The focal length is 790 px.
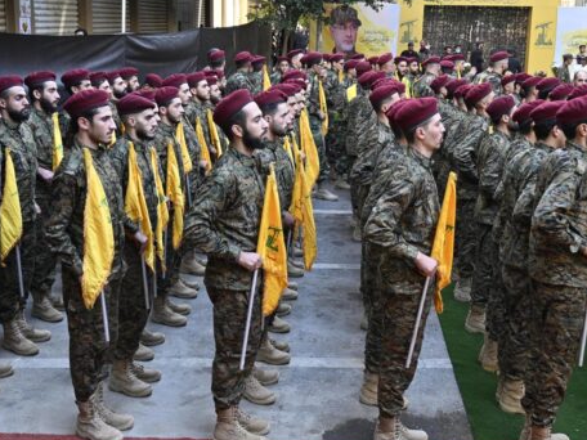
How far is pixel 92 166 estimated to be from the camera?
4.55m

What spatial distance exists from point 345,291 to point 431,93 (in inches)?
161

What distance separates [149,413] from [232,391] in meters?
0.77

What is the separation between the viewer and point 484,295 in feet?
21.7

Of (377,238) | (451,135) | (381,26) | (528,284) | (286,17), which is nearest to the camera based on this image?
(377,238)

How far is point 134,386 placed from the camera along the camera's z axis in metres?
5.38

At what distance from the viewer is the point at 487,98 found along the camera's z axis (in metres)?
7.66

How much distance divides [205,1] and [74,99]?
20091mm

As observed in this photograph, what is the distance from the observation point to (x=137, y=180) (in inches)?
202

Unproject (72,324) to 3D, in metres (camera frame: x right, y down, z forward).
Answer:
(-1.27, 0.61, 4.65)

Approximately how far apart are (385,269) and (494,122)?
2.95 metres

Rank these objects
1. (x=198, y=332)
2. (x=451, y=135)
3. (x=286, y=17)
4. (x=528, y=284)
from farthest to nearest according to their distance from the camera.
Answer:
(x=286, y=17) → (x=451, y=135) → (x=198, y=332) → (x=528, y=284)

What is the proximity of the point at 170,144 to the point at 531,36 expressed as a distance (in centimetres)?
2135

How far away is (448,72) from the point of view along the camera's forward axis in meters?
13.9

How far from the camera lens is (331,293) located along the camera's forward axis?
25.1 feet

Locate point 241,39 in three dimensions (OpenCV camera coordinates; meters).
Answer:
(-1.11, -3.86, 17.04)

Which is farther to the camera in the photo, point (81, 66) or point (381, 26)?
point (381, 26)

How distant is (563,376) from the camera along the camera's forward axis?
14.6ft

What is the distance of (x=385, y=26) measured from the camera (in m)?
25.2

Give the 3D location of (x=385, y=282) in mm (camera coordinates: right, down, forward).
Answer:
(521, 354, 4481)

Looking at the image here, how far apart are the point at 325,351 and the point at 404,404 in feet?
5.33

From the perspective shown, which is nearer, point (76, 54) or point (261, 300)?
point (261, 300)
